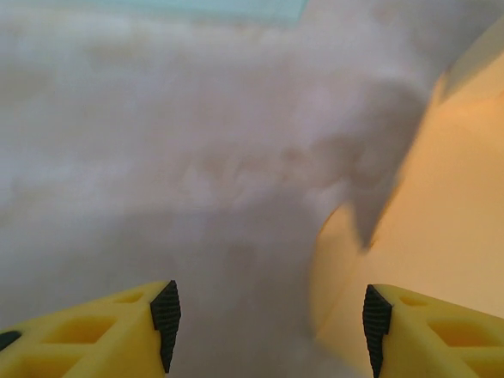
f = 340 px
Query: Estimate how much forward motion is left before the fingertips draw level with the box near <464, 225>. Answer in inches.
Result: 2.5 inches or so.
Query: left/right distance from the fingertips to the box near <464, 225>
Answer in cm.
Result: 9.1 centimeters to the right, roughly.
